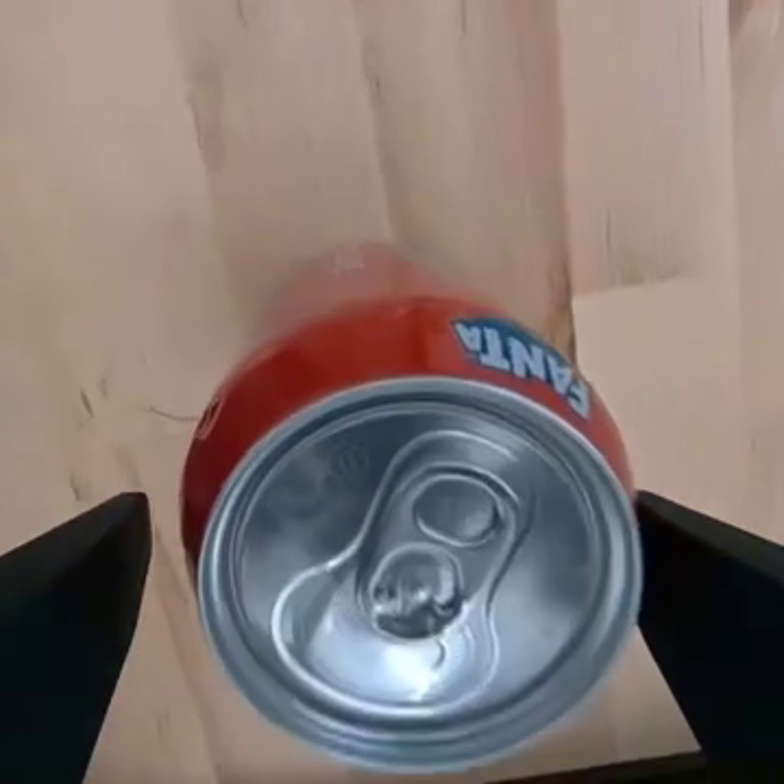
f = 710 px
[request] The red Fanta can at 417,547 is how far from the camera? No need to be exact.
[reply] 0.09 m
